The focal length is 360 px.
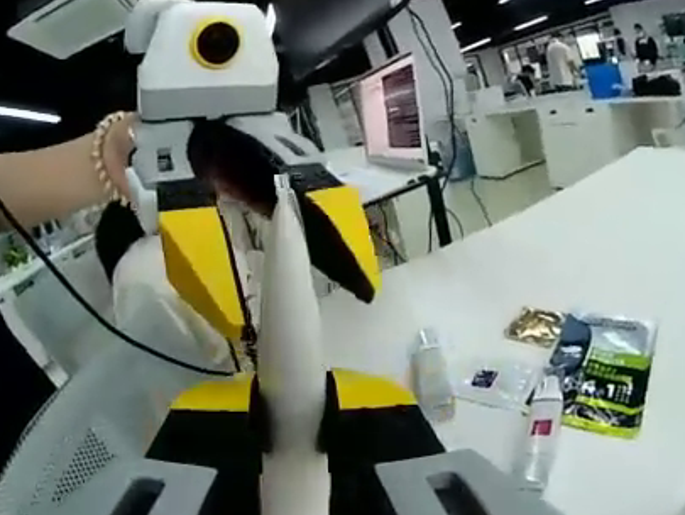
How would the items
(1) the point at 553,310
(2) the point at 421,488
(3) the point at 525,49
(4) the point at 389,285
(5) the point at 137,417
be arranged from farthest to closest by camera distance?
(3) the point at 525,49 > (4) the point at 389,285 > (1) the point at 553,310 > (5) the point at 137,417 > (2) the point at 421,488

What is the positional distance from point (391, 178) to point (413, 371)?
1.507ft

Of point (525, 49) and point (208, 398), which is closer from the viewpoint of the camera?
point (208, 398)

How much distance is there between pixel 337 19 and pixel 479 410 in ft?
2.377

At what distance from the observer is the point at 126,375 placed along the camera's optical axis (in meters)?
0.257

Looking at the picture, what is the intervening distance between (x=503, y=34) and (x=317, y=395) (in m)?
6.209

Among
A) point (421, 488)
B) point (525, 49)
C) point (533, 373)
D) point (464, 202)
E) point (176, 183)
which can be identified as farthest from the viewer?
point (525, 49)

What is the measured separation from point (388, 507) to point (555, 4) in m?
6.338

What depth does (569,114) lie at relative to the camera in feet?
7.225

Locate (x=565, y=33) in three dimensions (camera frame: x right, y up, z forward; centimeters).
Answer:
(364.8, 326.1, 394.0)

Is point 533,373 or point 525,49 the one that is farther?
point 525,49

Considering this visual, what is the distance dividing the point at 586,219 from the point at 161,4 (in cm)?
69.7

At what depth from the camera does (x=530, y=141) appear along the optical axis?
3.365 m

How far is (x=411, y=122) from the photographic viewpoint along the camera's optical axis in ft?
2.255

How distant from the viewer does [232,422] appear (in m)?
0.079

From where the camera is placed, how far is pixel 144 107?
0.147 meters

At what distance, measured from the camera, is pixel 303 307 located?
0.335 feet

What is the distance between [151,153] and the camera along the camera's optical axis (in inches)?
5.51

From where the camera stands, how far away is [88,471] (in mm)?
165

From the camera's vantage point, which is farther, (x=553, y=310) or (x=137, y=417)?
(x=553, y=310)

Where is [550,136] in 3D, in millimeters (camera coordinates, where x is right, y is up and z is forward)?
(1764, 928, 2488)

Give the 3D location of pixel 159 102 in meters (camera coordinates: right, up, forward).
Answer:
(-0.090, 0.076, 0.150)

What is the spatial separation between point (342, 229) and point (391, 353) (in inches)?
12.84
